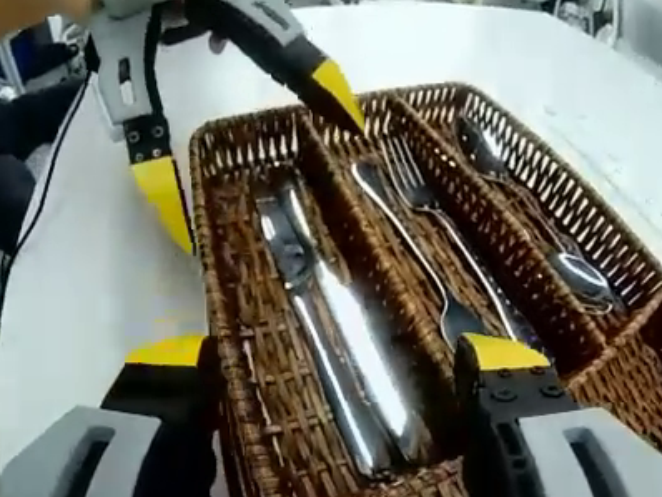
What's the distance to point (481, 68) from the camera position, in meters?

Approximately 0.44 m.

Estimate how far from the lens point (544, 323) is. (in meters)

Approximately 0.17 m.

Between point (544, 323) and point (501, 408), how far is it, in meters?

Approximately 0.14 m.

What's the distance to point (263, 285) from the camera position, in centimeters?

Approximately 21 cm.

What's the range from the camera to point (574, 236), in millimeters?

Approximately 221 mm.

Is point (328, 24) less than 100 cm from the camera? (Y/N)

Y.

